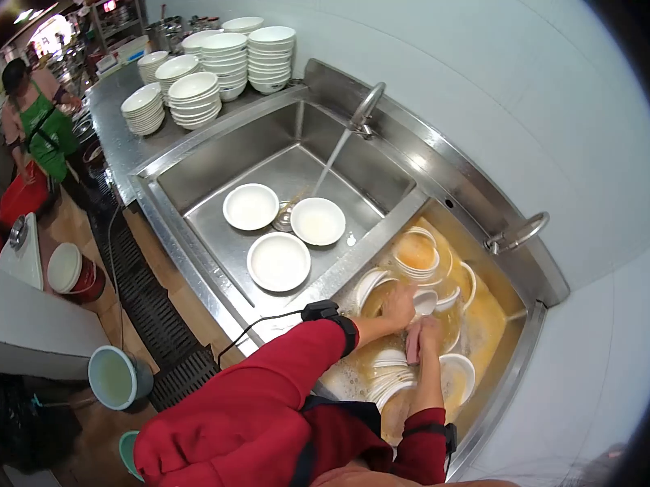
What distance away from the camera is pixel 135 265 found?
4.081 ft

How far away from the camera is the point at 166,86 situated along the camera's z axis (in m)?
0.65

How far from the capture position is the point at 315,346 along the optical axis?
0.997 feet

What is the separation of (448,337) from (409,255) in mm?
268

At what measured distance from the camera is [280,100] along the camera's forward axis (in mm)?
785

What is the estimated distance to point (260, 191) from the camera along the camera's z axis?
77.4 cm

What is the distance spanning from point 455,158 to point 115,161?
1157 mm

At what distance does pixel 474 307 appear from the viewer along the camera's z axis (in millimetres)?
662

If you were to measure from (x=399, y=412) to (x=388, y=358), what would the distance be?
160 millimetres

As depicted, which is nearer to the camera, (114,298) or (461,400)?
(461,400)

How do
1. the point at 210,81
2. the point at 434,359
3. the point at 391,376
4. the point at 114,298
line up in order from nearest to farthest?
the point at 434,359
the point at 391,376
the point at 210,81
the point at 114,298

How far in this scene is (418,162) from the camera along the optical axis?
2.413 ft

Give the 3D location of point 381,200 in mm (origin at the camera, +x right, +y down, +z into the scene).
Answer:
(206, -155, 888)

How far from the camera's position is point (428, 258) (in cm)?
70.1

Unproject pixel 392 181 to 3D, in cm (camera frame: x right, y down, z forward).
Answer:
(22.9, -20.8, 79.7)

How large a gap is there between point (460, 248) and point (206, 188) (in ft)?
2.92

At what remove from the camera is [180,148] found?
59.3 centimetres

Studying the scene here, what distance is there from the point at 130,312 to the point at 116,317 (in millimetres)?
123

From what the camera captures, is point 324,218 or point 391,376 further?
point 324,218

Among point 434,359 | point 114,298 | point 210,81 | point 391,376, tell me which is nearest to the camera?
point 434,359

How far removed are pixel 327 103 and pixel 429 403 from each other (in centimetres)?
100.0

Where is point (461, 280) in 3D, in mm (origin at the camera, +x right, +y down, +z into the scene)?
(444, 115, 715)
